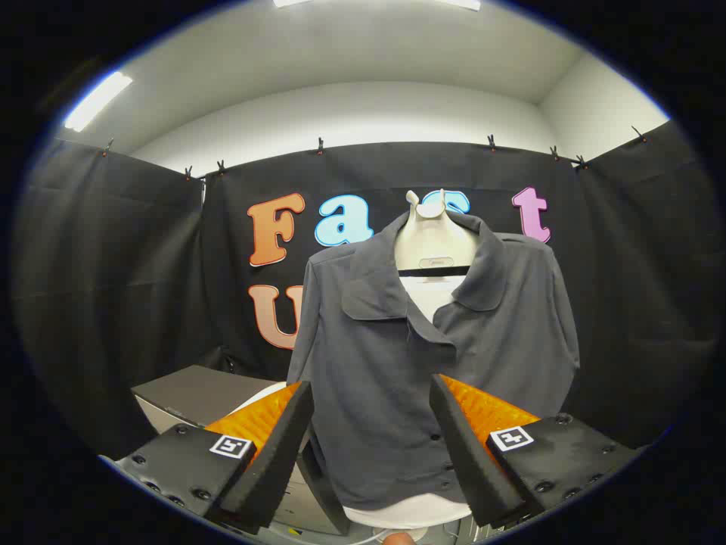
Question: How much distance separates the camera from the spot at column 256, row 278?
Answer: 979 mm.

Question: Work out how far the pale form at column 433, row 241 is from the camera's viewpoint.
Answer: 335 mm.

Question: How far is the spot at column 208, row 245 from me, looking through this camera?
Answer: 987 mm.

